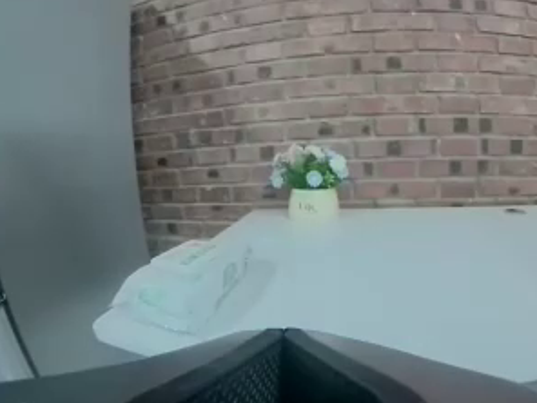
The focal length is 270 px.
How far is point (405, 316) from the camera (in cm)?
26.7
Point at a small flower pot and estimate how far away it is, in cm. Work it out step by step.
Pixel: (309, 206)
Endpoints: (289, 205), (338, 205)
Size in the image = 338 - 289 = 49 px
True size ≈ 11.8 cm
Depth = focal length × true size / size in the image = 270 × 11.8 / 49 = 65.0 cm
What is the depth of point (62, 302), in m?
0.505
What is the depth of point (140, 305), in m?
0.258
